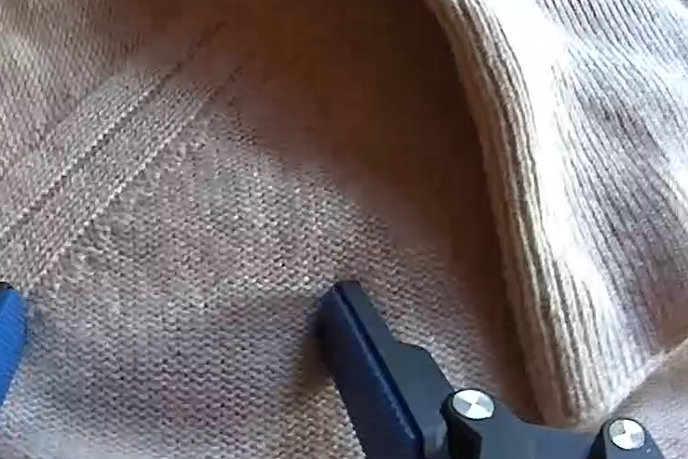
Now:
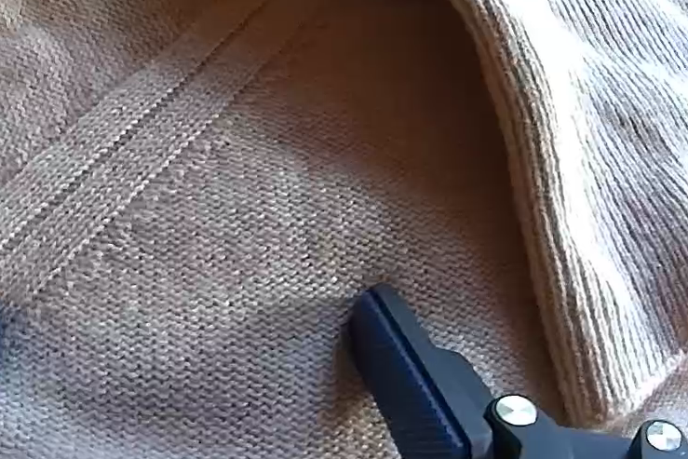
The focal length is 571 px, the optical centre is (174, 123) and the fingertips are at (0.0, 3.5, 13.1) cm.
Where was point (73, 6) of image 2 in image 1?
[51, 11]
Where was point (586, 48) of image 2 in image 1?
[571, 40]
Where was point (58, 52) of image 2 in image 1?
[37, 58]
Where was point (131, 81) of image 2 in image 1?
[108, 85]
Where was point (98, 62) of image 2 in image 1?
[76, 67]
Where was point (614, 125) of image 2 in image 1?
[598, 120]
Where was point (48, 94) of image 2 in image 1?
[28, 100]
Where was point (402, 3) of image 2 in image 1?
out of view
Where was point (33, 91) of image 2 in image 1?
[13, 98]
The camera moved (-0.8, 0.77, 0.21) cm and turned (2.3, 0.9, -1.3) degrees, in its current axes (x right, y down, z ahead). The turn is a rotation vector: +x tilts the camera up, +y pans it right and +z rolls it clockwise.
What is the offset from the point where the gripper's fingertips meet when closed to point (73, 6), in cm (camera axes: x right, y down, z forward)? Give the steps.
In image 1: (51, 11)
Lens distortion: small
With the camera's turn undone = (51, 11) rotated by (-2.3, -0.9, 1.3) degrees = (45, 31)
Parallax in x = 45 − 73 = -28 px
Pixels from centre = 45 − 174 = -129 px
Depth = (focal length × move right − pixels from centre × move ahead) ÷ parallax = (571 × (-0.8) − (-129) × 0.21) ÷ (-28) = (-456.8 − (-27.09)) ÷ (-28) = -429.71 ÷ (-28) = 15.3 cm
Right of the camera = (x − centre x) × depth ÷ focal length = (73 − 174) × 15.3 ÷ 571 = -2.7 cm
Down from the camera = (y − centre y) × depth ÷ focal length = (6 − 123) × 15.3 ÷ 571 = -3.1 cm
From the fingertips = (right, down, depth) − fingertips = (-2.7, -3.1, 15.3) − (0.0, 3.5, 13.1) = (-2.7, -6.6, 2.2) cm
Would the fingertips close on that exact spot? no
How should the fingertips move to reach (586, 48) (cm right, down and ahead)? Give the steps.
In image 1: (571, 40)
Lens distortion: too large to triangulate
Depth ≈ 13.6 cm
Right of the camera ≈ 12.2 cm
Down from the camera ≈ -2.2 cm
From the fingertips = (right, down, depth) − fingertips = (12.2, -2.2, 13.6) − (0.0, 3.5, 13.1) = (12.2, -5.7, 0.5) cm
Would the fingertips close on that exact spot? no
